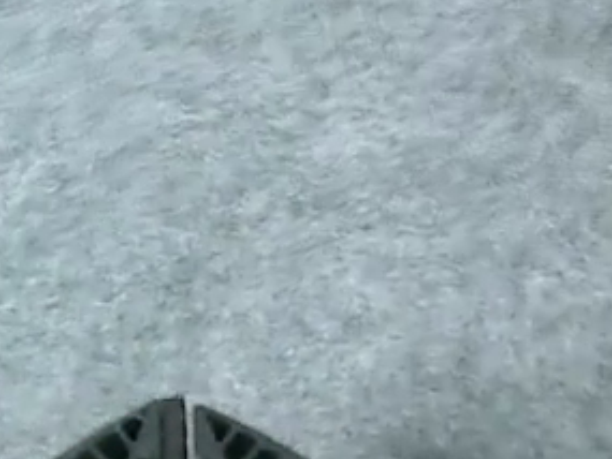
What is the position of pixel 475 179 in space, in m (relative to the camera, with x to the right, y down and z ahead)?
(0.039, -0.012, 0.227)

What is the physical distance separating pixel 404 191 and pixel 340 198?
15 mm

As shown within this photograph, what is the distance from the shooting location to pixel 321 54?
0.258m

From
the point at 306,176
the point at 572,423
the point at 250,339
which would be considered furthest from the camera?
the point at 306,176

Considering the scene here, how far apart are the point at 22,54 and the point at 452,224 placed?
13.7 centimetres

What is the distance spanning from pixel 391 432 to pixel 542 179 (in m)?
0.070

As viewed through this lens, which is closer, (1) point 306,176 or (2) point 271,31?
(1) point 306,176

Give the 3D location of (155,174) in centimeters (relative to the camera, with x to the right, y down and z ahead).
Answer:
(-3.8, -1.4, 24.3)

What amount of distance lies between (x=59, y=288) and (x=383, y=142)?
86mm

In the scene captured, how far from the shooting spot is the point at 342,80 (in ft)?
0.823

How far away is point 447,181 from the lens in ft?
0.747

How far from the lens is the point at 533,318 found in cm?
20.4

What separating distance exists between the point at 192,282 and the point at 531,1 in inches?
4.51

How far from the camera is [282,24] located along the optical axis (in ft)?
0.873

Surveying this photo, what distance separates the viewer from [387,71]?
0.821ft

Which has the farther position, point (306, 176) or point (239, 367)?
point (306, 176)

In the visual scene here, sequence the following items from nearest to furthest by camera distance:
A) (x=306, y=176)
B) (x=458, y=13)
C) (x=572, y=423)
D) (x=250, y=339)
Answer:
(x=572, y=423) < (x=250, y=339) < (x=306, y=176) < (x=458, y=13)

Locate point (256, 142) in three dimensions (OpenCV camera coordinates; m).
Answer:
(-0.012, -0.022, 0.244)

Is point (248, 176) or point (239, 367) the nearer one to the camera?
point (239, 367)

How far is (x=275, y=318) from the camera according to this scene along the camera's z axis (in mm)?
214

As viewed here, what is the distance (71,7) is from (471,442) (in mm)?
175

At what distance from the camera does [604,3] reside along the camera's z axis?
0.823 feet

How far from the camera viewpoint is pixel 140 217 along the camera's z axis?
236mm
